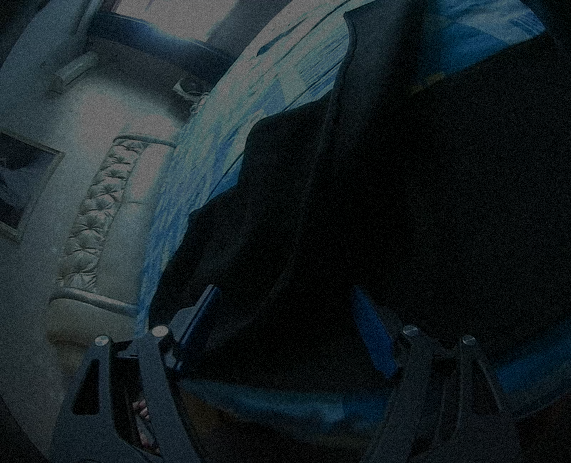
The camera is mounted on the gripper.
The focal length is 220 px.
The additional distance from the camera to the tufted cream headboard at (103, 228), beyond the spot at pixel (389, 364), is 91.0 centimeters.
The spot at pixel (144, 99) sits 184.5 centimeters from the camera.
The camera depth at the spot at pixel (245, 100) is 45.9 centimeters.
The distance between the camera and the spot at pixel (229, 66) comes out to 218.2 centimeters.
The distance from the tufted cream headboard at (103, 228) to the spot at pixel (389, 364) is 144.1 centimeters.
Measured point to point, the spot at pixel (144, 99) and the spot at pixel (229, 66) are 115.9 centimeters apart.
